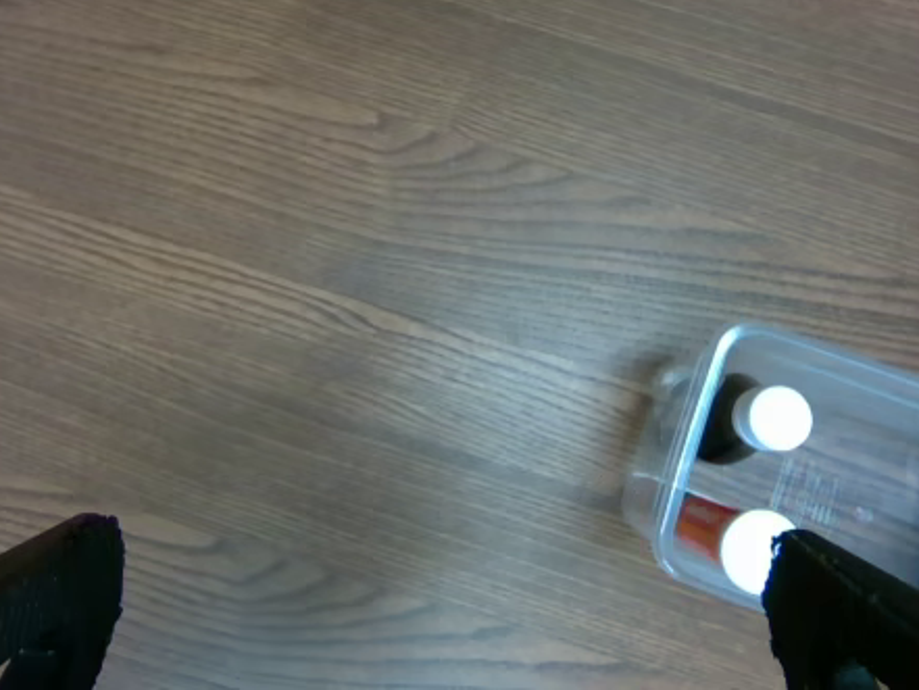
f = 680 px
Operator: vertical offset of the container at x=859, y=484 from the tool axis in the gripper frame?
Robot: It's 212 mm down.
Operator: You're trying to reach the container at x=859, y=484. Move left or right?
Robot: Pretty sure it's right.
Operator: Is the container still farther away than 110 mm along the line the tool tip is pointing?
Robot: yes
